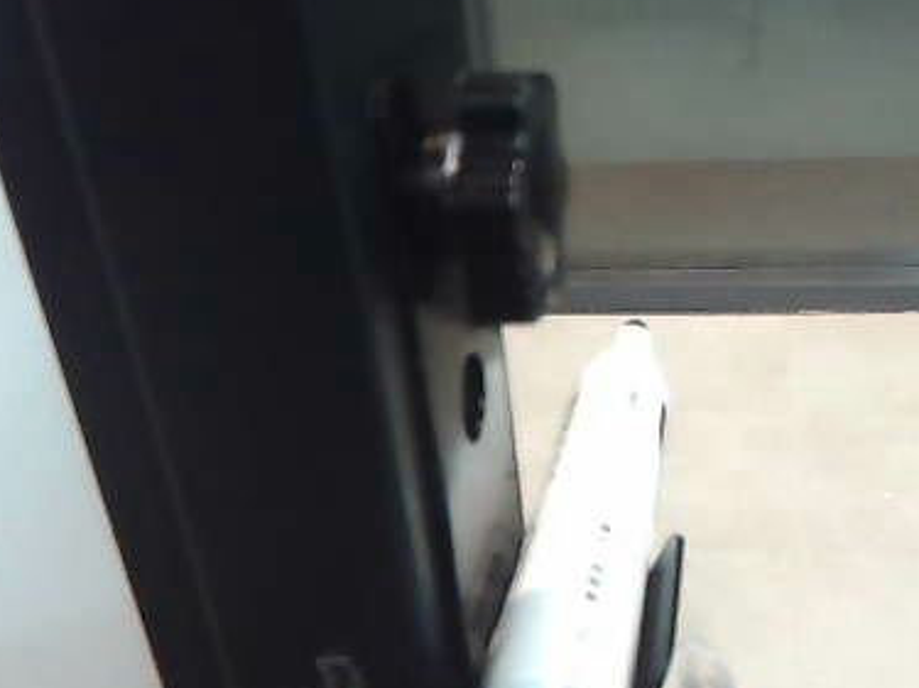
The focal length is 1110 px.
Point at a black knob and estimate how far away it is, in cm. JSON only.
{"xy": [493, 175], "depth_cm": 9.2}
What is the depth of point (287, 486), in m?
0.096
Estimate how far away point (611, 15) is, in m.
1.667
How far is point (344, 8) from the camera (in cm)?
8.2
